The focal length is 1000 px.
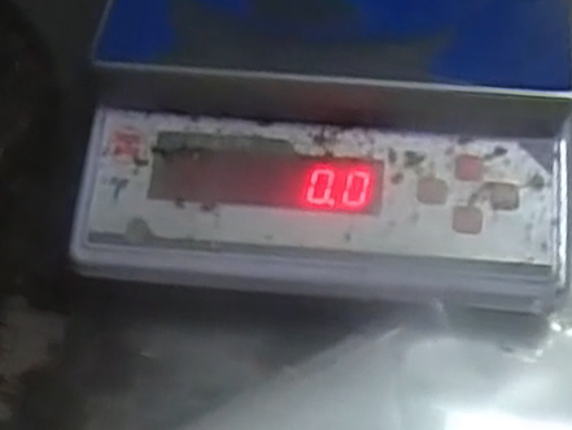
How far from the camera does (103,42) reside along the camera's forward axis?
1.890ft

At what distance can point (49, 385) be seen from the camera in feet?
1.908

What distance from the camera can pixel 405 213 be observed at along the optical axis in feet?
1.818

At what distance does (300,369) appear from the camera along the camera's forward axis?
0.566 metres

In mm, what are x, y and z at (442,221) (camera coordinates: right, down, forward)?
(87, 4, 550)

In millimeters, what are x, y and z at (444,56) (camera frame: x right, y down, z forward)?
(88, -88, 553)

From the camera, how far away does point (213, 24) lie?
1.901 feet

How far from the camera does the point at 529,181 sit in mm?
552

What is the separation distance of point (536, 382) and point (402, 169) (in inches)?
5.41

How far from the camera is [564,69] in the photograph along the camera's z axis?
0.547m

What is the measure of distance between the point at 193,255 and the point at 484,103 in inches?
7.30

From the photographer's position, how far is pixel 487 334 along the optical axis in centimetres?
54.0

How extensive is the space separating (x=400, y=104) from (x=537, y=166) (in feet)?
0.279

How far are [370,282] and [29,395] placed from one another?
0.204 metres

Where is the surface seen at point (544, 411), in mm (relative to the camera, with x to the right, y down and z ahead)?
(138, 105, 532)

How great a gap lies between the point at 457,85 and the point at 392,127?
45 millimetres

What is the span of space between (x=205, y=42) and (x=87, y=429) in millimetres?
227

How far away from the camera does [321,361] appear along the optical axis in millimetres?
568
